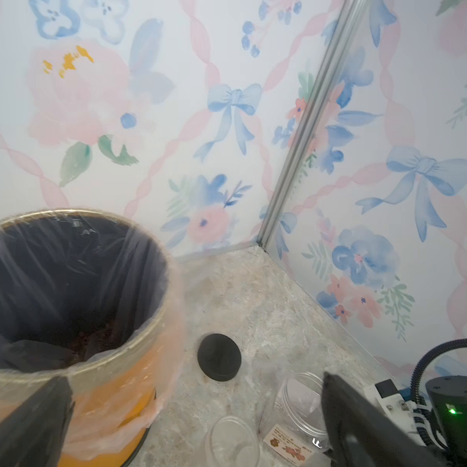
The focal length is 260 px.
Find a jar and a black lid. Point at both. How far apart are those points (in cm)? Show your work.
Jar: pixel (292, 433), depth ≈ 39.7 cm
Black lid: pixel (219, 354), depth ≈ 51.2 cm
Offset across the image ≈ 12.1 cm
Depth offset = 51.2 - 39.7 = 11.5 cm
Distance = √(offset across the image² + depth offset²) = √(12.1² + 11.5²) = 16.7 cm
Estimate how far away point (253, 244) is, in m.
0.873
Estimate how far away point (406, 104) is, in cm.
53.1
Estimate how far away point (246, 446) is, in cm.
40.9
